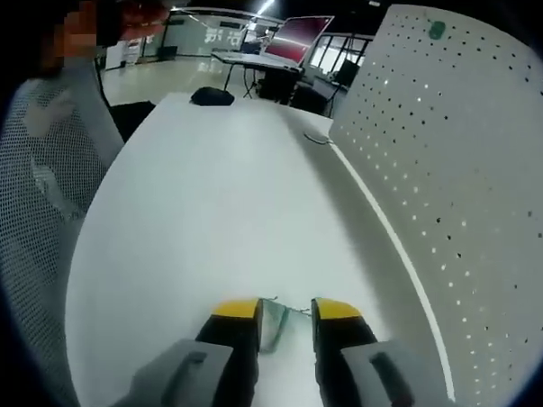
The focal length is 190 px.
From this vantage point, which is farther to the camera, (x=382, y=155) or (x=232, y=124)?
(x=232, y=124)

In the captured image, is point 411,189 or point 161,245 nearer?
point 161,245

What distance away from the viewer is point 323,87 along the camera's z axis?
7.486 ft

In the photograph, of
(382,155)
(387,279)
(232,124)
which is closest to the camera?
(387,279)

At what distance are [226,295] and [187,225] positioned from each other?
7.2cm

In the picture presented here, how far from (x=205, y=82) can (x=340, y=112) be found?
3655 millimetres

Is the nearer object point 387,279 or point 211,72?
point 387,279

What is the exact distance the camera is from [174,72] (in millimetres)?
3190

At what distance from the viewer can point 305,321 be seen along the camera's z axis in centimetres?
12.9

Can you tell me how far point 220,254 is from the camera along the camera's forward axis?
5.99 inches

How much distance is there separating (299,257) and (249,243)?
0.157ft

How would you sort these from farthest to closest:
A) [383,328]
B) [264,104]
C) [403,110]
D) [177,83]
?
1. [177,83]
2. [264,104]
3. [403,110]
4. [383,328]

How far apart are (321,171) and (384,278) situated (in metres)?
0.187

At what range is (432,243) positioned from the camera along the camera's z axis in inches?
6.50

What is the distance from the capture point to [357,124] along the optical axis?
0.987 feet

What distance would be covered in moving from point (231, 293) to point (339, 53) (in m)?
4.976

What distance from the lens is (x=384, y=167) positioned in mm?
247

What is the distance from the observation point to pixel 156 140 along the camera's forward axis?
0.769ft

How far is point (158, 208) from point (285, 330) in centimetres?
15.6

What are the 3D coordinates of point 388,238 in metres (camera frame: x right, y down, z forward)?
(0.164, 0.048, 0.229)

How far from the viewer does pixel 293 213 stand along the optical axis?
209mm

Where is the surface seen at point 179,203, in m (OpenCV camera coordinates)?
(-0.092, 0.000, 0.174)

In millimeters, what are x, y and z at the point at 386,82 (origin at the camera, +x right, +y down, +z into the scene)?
(187, -205, 226)
